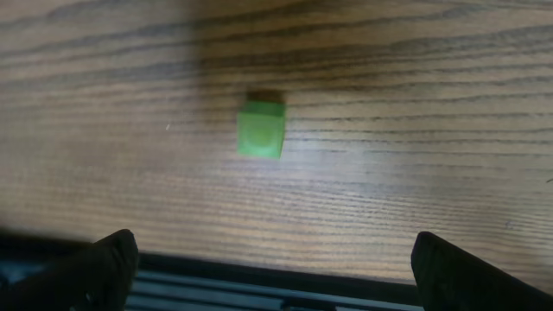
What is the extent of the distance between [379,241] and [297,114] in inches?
4.73

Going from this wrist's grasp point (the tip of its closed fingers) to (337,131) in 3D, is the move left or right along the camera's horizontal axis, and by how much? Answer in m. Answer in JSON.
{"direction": "right", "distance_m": 0.039}

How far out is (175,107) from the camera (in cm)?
18.5

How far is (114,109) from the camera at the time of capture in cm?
19.0

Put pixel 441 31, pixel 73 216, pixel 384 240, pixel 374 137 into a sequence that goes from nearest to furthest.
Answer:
pixel 441 31
pixel 374 137
pixel 384 240
pixel 73 216

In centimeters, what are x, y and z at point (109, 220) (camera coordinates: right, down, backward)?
(-14.1, 5.3, -23.8)

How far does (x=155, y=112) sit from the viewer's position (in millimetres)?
188

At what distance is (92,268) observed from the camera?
0.077m

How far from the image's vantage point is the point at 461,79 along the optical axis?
0.159 metres

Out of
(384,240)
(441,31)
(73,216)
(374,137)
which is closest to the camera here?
(441,31)

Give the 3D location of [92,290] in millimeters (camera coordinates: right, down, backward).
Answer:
(-50, 36, -77)

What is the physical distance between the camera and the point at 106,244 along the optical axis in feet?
0.281

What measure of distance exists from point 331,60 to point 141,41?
0.113 meters

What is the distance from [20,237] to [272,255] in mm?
234

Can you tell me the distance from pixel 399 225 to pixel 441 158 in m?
0.059

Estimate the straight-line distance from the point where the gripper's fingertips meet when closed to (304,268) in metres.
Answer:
0.156

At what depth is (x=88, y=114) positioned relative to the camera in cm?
19.4

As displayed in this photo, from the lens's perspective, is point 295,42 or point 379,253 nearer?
point 295,42

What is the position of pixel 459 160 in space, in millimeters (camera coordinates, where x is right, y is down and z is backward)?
(118, 1, -181)

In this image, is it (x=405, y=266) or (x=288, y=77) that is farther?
(x=405, y=266)

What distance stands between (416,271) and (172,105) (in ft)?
0.535

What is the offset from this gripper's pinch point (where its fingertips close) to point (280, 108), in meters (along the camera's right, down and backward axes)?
(0.003, -0.060, -0.069)

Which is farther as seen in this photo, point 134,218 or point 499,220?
point 134,218

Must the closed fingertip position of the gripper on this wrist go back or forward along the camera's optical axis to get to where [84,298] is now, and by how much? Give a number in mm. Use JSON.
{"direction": "back", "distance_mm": 26}

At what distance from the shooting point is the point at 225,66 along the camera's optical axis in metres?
0.170

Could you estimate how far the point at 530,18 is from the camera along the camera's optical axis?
0.143 meters

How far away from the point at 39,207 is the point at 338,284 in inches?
10.33
